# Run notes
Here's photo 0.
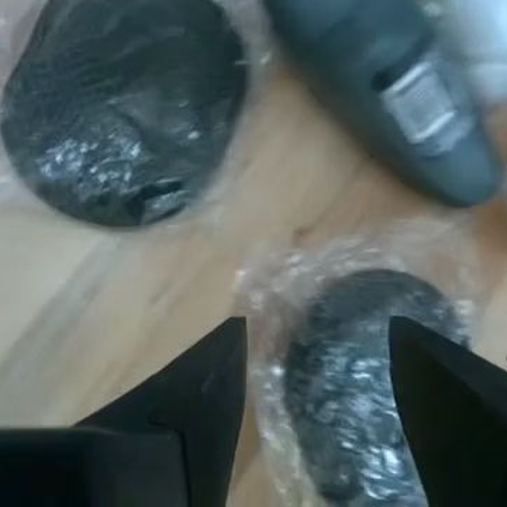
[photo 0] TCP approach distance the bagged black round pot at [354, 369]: 39 millimeters
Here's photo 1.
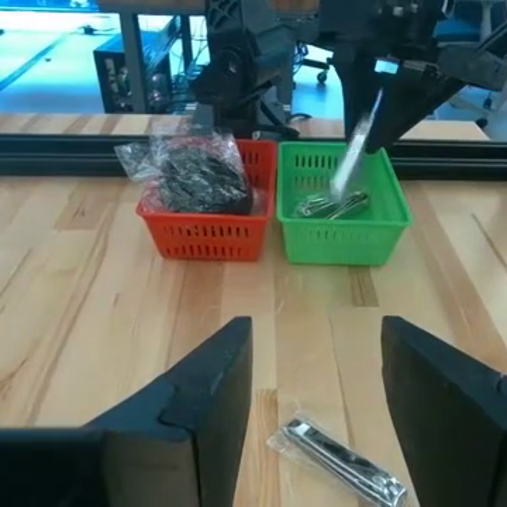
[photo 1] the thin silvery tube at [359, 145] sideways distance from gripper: Right 58 millimeters
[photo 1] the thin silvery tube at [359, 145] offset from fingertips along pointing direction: 319 millimeters
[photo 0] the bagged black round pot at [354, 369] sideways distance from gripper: Right 14 millimeters
